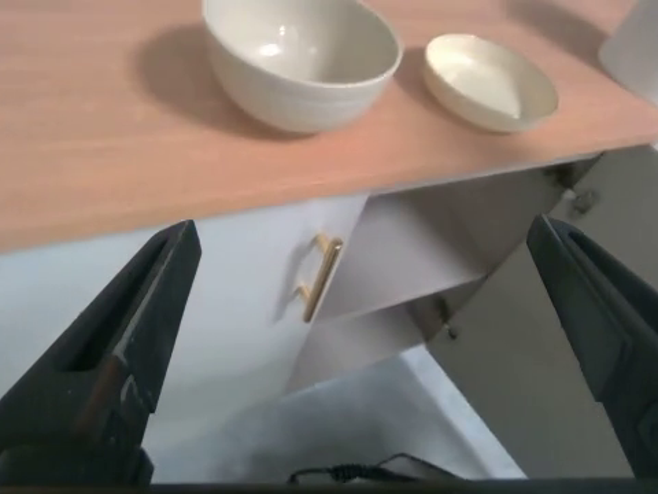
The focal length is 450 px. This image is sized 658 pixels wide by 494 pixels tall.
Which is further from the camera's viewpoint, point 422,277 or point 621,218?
point 422,277

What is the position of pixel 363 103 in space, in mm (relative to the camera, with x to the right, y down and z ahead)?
(25, -102, 320)

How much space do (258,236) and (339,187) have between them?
0.283ft

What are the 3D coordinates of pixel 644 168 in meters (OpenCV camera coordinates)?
(0.396, -0.099, 0.556)

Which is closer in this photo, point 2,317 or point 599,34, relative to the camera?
point 2,317

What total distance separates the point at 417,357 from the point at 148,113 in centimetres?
95.0

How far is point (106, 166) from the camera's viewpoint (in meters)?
0.286

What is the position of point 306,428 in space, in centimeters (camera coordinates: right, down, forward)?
(-4.8, 38.8, 95.3)

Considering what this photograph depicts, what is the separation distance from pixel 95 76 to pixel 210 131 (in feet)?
0.310

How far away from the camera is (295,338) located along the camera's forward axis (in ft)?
2.006

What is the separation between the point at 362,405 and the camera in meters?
1.016

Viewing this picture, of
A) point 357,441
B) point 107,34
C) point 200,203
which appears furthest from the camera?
point 357,441

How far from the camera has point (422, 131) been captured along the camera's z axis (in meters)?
0.393

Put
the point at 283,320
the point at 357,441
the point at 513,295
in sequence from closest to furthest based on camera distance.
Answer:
the point at 283,320 < the point at 513,295 < the point at 357,441

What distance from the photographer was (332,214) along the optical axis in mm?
403

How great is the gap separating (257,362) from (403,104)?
397 mm

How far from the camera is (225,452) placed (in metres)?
0.885

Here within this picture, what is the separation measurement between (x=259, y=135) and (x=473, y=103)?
0.193 meters

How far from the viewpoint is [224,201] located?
0.985ft

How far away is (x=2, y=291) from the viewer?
0.979 feet

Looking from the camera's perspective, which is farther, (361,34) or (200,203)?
(361,34)

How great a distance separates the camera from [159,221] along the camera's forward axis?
0.935 ft

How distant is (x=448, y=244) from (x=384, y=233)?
125 millimetres
